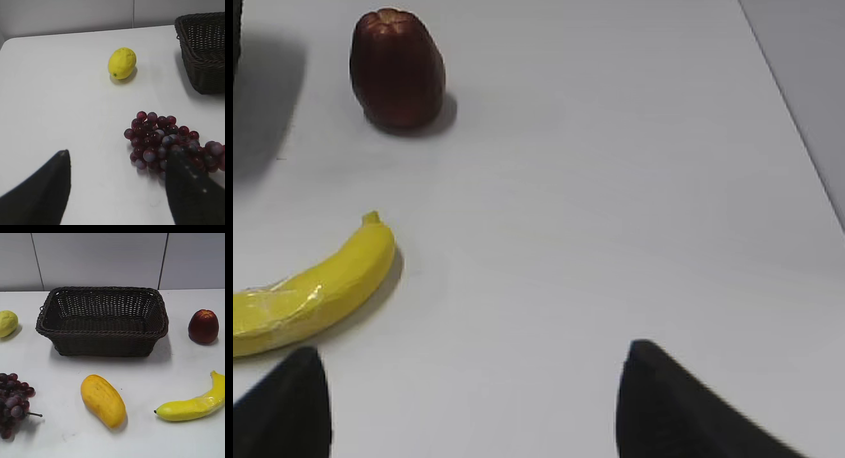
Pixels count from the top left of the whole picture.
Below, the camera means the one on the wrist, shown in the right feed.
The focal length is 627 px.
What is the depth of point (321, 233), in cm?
43.2
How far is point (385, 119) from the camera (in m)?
0.485
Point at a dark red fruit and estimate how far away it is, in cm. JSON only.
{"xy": [398, 70], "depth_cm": 45.7}
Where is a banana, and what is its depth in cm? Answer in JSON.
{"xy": [253, 308], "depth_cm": 36.0}
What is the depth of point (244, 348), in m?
0.359
